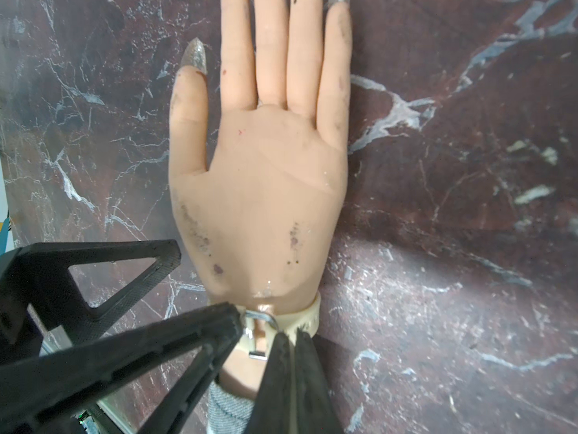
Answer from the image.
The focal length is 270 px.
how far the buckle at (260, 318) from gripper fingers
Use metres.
0.024 metres
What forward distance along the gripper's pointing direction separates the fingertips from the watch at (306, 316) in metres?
0.022 metres
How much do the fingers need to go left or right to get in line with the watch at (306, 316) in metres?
0.007 metres right
